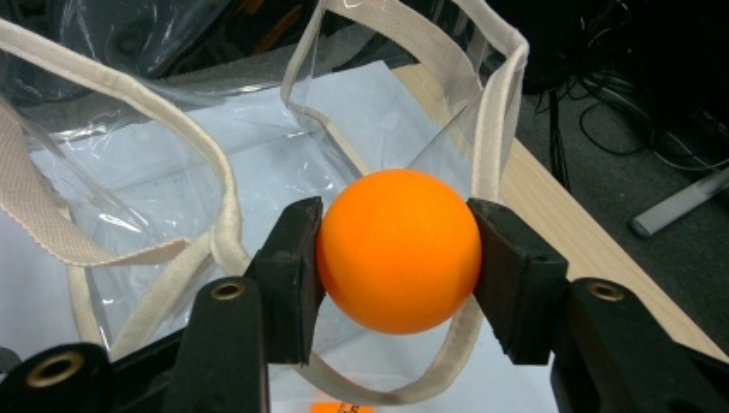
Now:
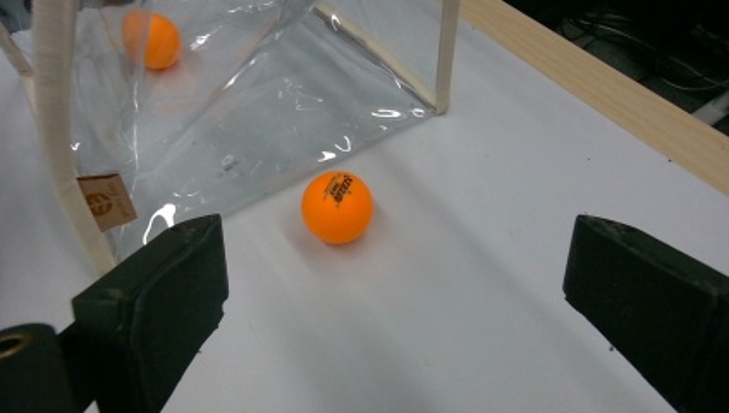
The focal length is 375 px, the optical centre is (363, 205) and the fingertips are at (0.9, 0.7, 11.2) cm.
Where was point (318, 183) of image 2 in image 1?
[328, 406]
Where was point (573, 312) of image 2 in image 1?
out of view
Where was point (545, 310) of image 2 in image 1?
out of view
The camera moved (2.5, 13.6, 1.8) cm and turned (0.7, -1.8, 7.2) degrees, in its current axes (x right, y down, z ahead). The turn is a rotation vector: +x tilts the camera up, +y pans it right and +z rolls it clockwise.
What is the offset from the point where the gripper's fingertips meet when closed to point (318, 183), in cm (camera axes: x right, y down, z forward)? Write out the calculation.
Match in image 1: (328, 406)
Lens distortion: small
Without the rotation = (328, 406) rotated by (-0.7, 1.8, -7.2) degrees = (365, 414)
Shift in y = 414 - 183 = 231 px
Pixels from centre = 414 - 205 = 209 px
Depth = (focal length * move down - pixels from centre * move ahead) / shift = (375 * 13.6 - 209 * 1.8) / 231 = (5100 - 376.2) / 231 = 4723.8 / 231 = 20.4 cm
Right of the camera = (x - centre x) * depth / focal length = (318 - 363) * 20.4 / 375 = -2.4 cm
Down from the camera = (y - centre y) * depth / focal length = (183 - 205) * 20.4 / 375 = -1.2 cm
From the fingertips = (right, down, depth) - fingertips = (-2.4, -1.2, 20.4) - (0.9, 0.7, 11.2) = (-3.3, -1.9, 9.2) cm
Between the fingers? no
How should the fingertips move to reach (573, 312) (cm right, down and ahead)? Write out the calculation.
Match in image 1: out of view, so can't triangulate
Depth ≈ 20.1 cm
Right of the camera = (x - centre x) * depth / focal length = (573 - 363) * 20.1 / 375 = 11.3 cm
Down from the camera = (y - centre y) * depth / focal length = (312 - 205) * 20.1 / 375 = 5.7 cm
From the fingertips = (right, down, depth) - fingertips = (11.3, 5.7, 20.1) - (0.9, 0.7, 11.2) = (10.4, 5.0, 8.9) cm
Between the fingers? no
